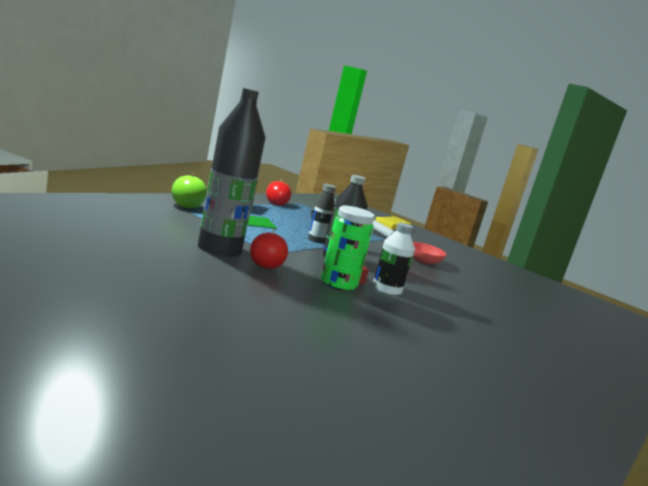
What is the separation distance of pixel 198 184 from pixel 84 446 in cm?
84.8

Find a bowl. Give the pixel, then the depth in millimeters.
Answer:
(427, 257), 1305 millimeters

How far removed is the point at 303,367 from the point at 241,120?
1.591ft

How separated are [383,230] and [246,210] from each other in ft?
1.793

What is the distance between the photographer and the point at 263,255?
1.005 meters

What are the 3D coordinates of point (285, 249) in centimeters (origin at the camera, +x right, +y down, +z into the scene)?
(-7.1, 1.1, 102.5)

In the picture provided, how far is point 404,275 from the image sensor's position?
1.067 metres

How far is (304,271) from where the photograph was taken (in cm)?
107.6

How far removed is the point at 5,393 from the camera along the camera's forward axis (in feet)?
1.753

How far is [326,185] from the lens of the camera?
1.254 m

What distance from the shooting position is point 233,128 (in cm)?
98.5

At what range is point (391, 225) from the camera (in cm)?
156.7

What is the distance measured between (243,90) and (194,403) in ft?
1.981

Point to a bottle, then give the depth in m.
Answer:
[394, 260], 1.051 m

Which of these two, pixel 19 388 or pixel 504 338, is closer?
pixel 19 388

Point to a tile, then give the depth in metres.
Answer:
[260, 222], 1.325 metres

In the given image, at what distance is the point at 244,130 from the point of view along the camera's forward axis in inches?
38.79

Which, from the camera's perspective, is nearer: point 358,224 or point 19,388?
point 19,388

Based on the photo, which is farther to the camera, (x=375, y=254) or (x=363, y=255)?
(x=375, y=254)

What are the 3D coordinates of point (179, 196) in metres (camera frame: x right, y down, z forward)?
(-0.331, -0.108, 1.264)
